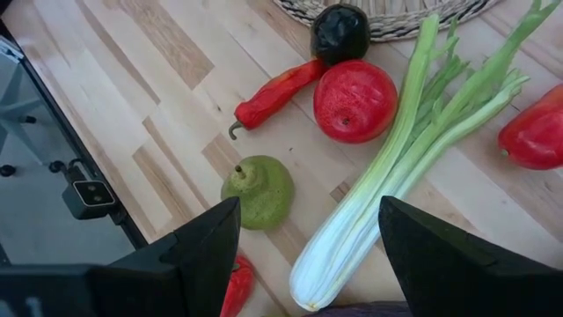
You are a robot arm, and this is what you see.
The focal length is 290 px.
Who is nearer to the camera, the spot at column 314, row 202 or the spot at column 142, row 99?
In the comparison between the spot at column 314, row 202 and the spot at column 142, row 99, the closer to the camera is the spot at column 314, row 202.

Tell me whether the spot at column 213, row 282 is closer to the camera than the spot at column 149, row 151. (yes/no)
yes

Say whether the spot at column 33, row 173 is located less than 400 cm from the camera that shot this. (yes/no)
yes

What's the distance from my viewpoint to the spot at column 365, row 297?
The spot at column 365, row 297 sits 30.7 cm from the camera.

